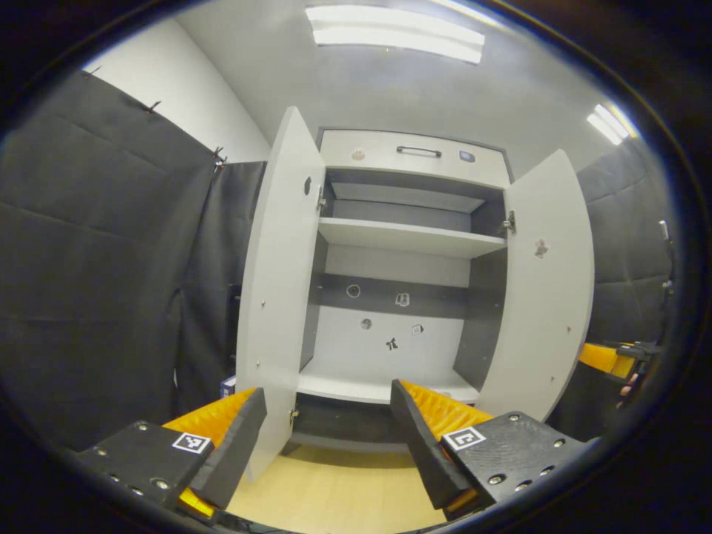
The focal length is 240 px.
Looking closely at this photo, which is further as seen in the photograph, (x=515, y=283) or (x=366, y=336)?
(x=366, y=336)

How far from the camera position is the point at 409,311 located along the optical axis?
695 millimetres

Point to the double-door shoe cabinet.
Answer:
[403,245]

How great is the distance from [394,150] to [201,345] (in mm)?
1158

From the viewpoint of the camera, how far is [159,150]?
0.765 m

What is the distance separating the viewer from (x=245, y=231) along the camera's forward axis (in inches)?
39.27

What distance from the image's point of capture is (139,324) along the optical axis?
26.25 inches

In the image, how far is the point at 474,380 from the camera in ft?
1.675

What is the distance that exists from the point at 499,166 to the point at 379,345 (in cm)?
66.6

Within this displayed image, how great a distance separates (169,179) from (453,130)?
245.0cm

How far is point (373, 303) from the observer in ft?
2.281

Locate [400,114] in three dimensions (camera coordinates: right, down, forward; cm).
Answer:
(51.1, -171.5, 188.3)

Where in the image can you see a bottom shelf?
(381,387)

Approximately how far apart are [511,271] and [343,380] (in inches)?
19.42

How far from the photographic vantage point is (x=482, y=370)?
0.485 m

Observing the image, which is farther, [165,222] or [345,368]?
[165,222]

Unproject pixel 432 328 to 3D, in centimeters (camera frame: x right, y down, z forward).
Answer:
(24.3, 21.2, 69.0)

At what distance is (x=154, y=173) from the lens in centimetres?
76.4

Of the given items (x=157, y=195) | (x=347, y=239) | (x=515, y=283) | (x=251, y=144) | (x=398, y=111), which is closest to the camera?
(x=515, y=283)
